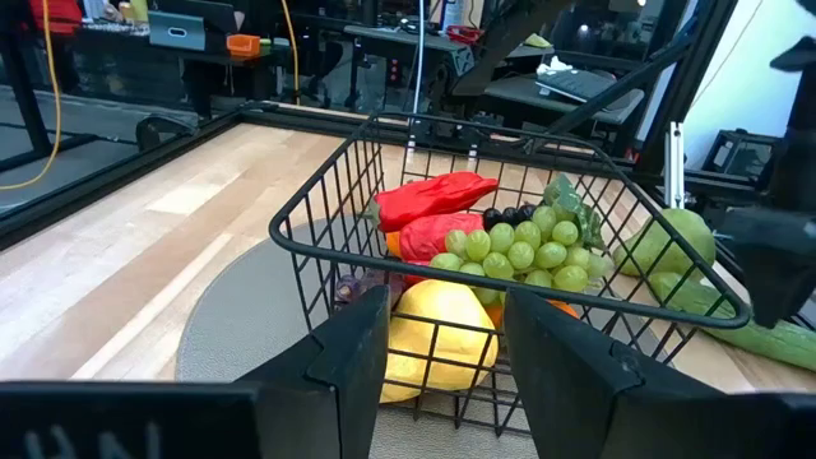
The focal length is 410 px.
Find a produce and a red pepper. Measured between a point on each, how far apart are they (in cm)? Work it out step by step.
Produce: pixel (786, 343), depth ~ 34.0 cm
Red pepper: pixel (449, 193), depth ~ 37.2 cm
Gap across the image ~ 30.6 cm
Depth gap = 37.2 - 34.0 = 3.2 cm
Total distance = sqrt(gap across the image**2 + depth gap**2) = sqrt(30.6**2 + 3.2**2) = 30.8 cm
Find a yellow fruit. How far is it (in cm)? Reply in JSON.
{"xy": [440, 300], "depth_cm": 26.2}
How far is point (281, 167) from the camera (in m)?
0.638
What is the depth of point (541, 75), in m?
1.109
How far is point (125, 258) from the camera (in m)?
0.380
